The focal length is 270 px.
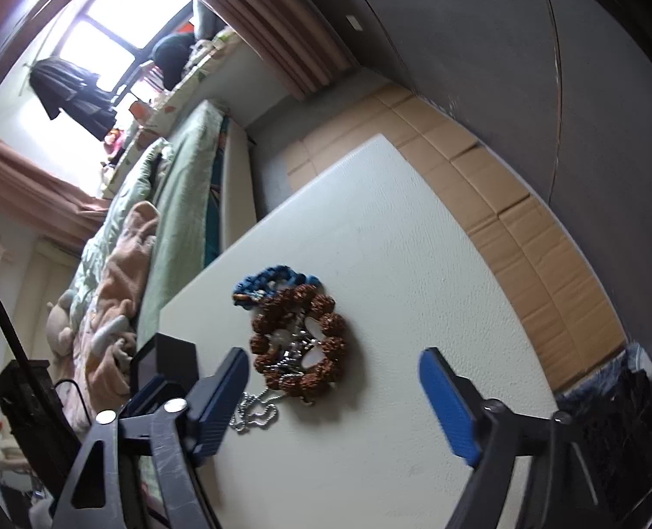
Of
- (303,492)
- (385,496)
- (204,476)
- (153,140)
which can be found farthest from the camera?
(153,140)

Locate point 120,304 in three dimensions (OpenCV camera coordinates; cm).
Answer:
(-46.4, 8.1, 46.5)

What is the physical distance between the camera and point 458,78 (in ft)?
1.822

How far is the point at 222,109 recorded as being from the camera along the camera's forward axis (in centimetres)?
129.6

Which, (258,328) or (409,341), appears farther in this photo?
(258,328)

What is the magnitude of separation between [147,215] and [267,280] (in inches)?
23.98

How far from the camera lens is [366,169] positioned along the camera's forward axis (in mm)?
256

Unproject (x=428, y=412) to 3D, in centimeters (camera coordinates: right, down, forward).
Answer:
(6.5, 9.3, 14.1)

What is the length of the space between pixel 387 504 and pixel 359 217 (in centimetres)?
23.3

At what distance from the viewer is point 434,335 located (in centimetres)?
16.0

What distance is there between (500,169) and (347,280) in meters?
0.699

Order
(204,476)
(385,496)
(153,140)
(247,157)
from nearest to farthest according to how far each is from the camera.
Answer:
(385,496)
(204,476)
(247,157)
(153,140)

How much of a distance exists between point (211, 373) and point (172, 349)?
0.191 ft

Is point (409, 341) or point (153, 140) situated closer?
point (409, 341)

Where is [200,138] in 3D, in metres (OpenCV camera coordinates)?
(-0.504, -0.516, 0.908)

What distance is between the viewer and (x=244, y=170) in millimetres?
1130

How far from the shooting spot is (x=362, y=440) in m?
0.157

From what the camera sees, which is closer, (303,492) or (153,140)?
(303,492)

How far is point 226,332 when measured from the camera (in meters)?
0.281

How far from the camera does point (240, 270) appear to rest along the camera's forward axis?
309 mm

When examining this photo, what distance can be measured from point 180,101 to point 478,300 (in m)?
1.818

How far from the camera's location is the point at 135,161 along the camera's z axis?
1.413m

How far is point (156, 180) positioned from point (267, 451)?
0.966 meters
